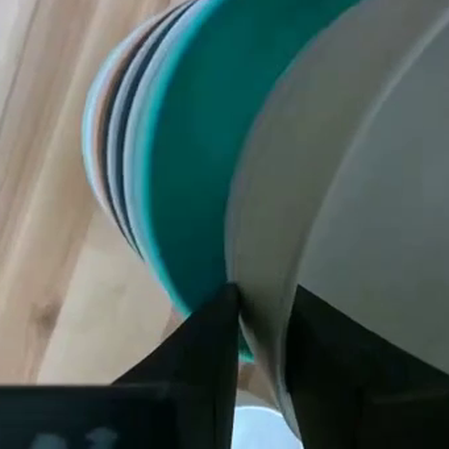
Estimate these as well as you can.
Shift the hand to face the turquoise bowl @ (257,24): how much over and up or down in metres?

0.003 m right, then 0.069 m up

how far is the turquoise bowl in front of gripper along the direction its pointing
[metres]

0.048 m

